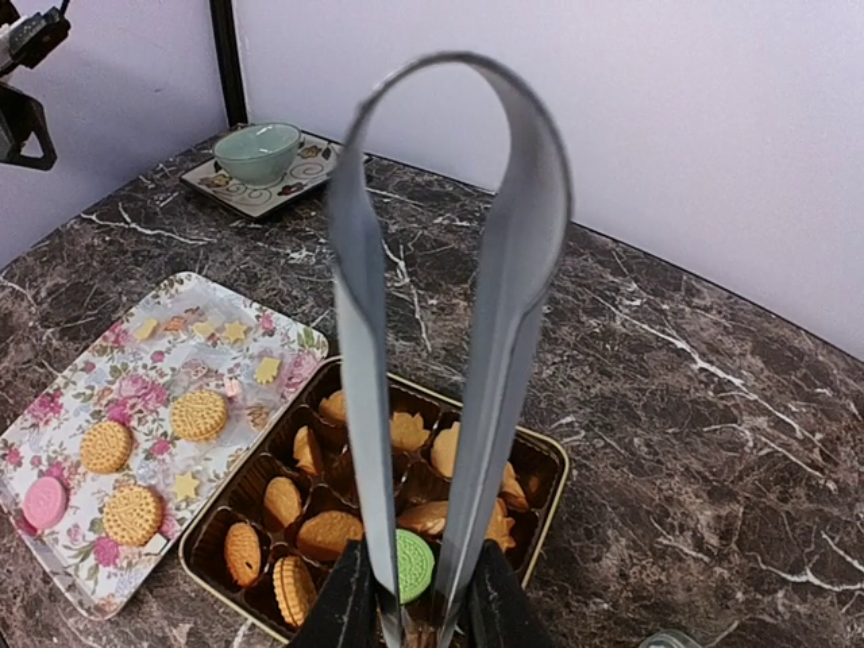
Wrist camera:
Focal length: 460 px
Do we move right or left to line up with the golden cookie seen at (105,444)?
Left.
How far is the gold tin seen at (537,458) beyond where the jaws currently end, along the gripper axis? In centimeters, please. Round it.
Around 16 cm.
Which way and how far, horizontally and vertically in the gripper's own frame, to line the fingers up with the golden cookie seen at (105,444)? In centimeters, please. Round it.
Left: 25 cm; down: 13 cm.
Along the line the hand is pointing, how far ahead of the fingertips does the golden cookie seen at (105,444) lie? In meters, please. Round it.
Around 0.17 m.
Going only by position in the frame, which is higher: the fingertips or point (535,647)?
The fingertips.
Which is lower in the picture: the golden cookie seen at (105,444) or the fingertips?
The fingertips.
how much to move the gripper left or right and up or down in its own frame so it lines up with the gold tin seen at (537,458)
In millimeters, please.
Right: 75 mm; down: 112 mm.
